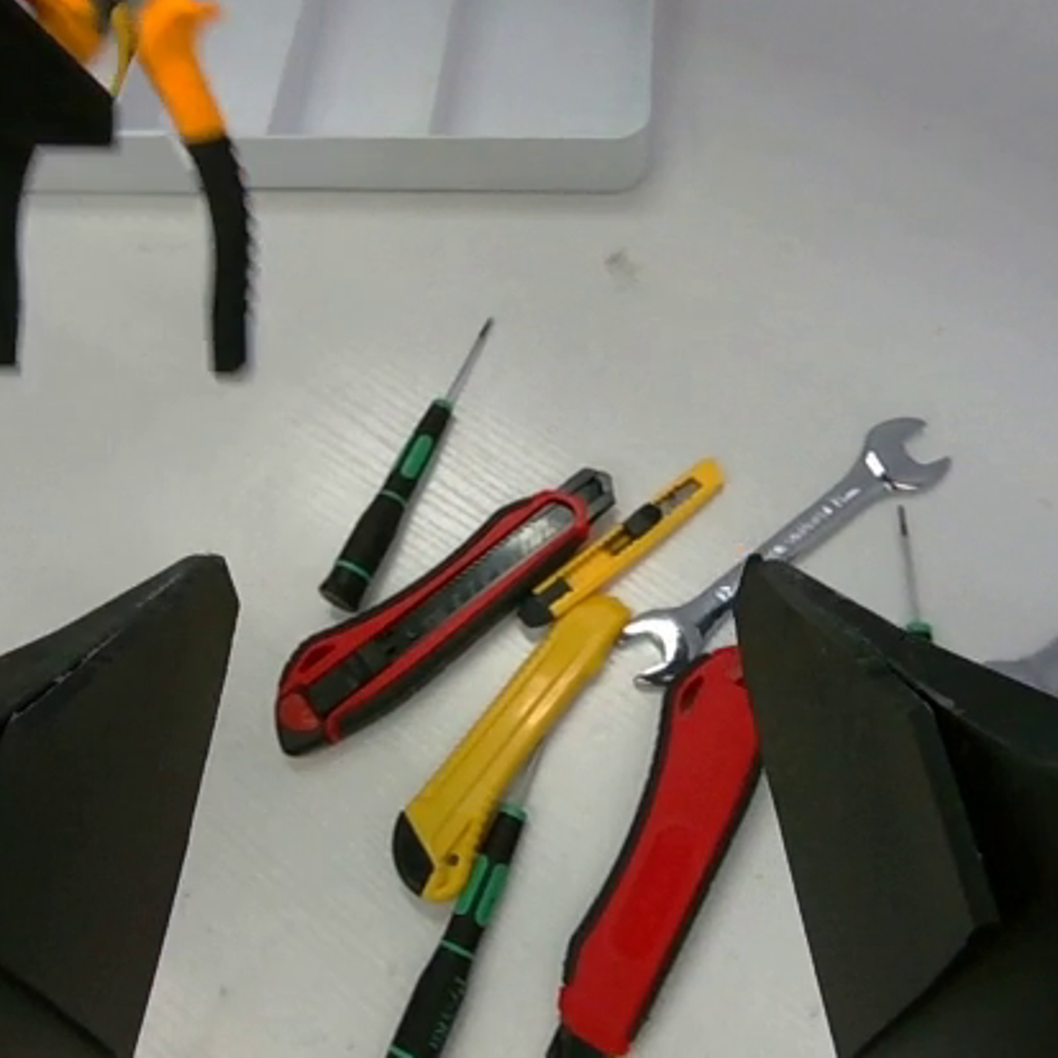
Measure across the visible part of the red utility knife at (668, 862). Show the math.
Physical size ~ 3.0 cm
Edges: (624, 845), (712, 879)
Size in pixels = sqrt((712 - 624)**2 + (879 - 845)**2) = 94 px
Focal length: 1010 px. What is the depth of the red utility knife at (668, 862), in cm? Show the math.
Depth = focal length * physical size / size in pixels = 1010 * 3.0 / 94 = 32.2 cm
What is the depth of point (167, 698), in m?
0.12
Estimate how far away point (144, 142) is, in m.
0.48
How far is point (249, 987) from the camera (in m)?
0.34
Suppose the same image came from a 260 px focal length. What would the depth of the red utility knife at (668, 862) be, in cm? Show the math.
Depth = focal length * physical size / size in pixels = 260 * 3.0 / 94 = 8.3 cm
